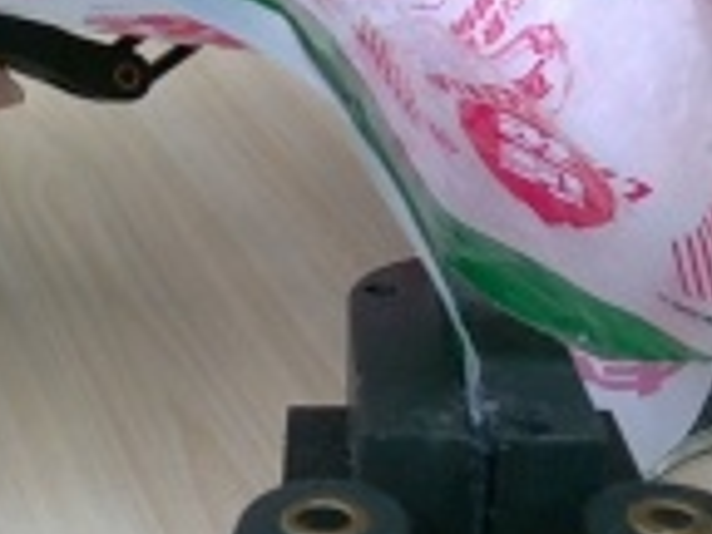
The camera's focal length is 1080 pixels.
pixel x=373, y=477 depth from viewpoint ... 0.081 m
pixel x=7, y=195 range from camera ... 0.344 m
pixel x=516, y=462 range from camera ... 0.079 m
